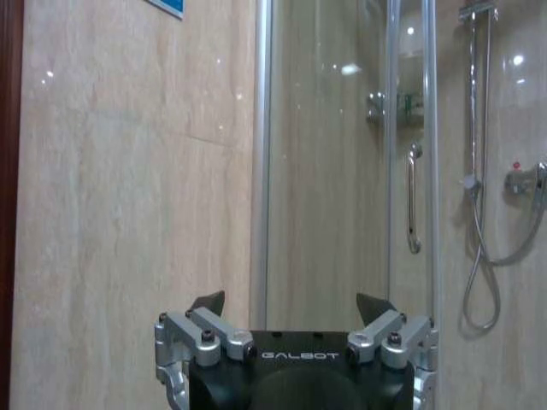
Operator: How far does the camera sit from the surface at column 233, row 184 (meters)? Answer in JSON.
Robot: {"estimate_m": 0.74}
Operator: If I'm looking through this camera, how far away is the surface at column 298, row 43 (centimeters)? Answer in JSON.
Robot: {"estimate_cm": 73}
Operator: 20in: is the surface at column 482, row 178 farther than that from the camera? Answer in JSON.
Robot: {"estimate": true}
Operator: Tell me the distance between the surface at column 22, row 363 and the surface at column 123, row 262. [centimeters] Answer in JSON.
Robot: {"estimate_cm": 19}
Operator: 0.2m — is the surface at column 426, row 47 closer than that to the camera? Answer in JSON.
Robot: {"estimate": false}
